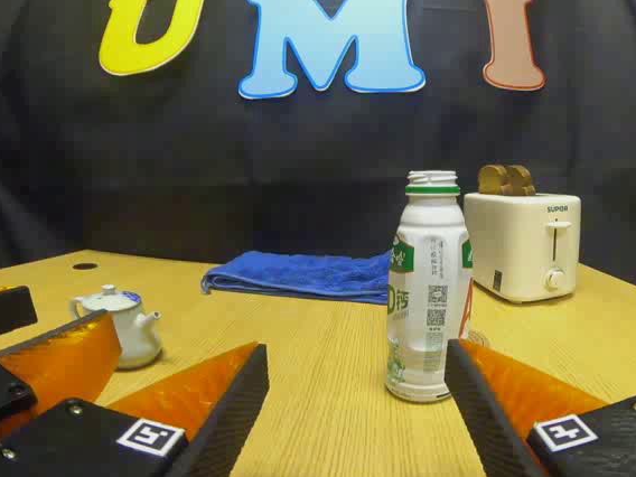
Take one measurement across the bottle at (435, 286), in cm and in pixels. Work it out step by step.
Real span: about 6.0 cm
Edge pixels: (389, 284), (471, 289)
Span in pixels = sqrt((471 - 389)^2 + (289 - 284)^2) = 82 px
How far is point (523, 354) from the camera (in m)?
0.31
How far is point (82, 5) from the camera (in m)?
0.60
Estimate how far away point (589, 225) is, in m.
0.66
